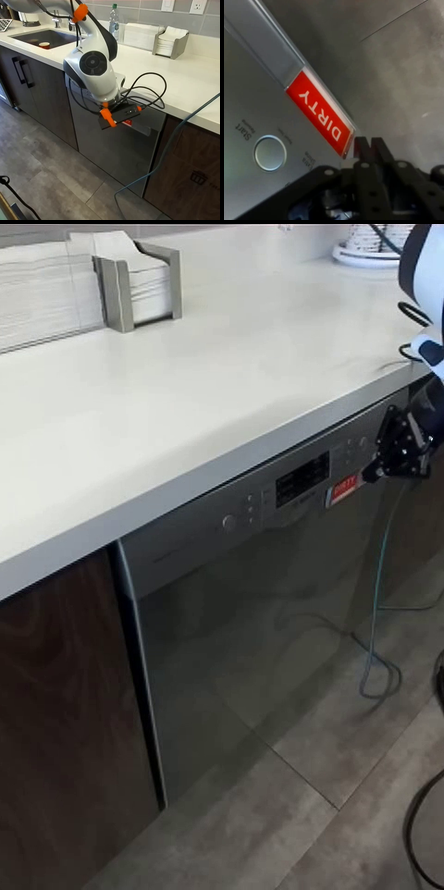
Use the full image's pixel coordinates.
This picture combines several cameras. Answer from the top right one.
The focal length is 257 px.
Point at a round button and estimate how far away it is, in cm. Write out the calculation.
Position in the image: (269, 154)
Edge pixels: (269, 134), (269, 171)
Size in pixels = 171 − 134 = 37 px
Actual size ≈ 2.2 cm
Depth = focal length × actual size / size in pixels = 257 × 2.2 / 37 = 15.3 cm
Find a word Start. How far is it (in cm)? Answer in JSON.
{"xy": [243, 132], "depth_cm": 15.0}
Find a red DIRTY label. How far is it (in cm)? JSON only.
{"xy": [320, 113], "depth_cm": 21.2}
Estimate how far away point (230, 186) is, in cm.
13.9
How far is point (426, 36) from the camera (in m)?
0.73
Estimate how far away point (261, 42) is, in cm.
18.4
